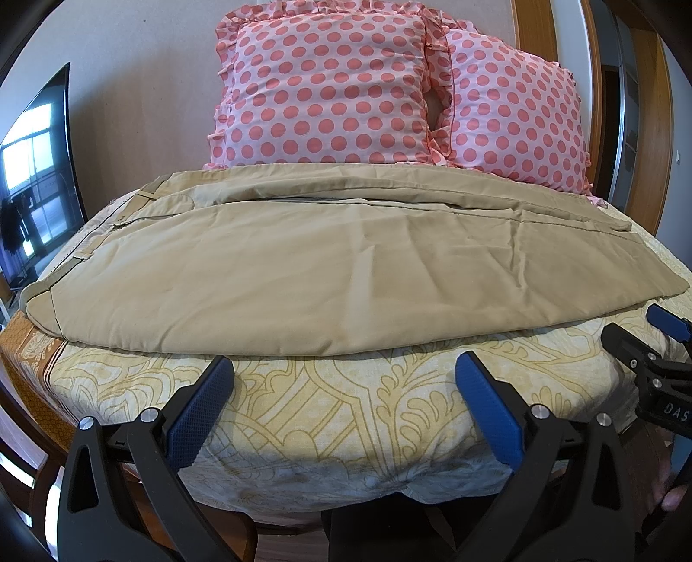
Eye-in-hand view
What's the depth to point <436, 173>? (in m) 0.33 m
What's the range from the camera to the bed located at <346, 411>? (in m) 0.10 m
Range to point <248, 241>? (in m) 0.21 m
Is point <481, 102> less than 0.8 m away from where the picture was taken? Yep
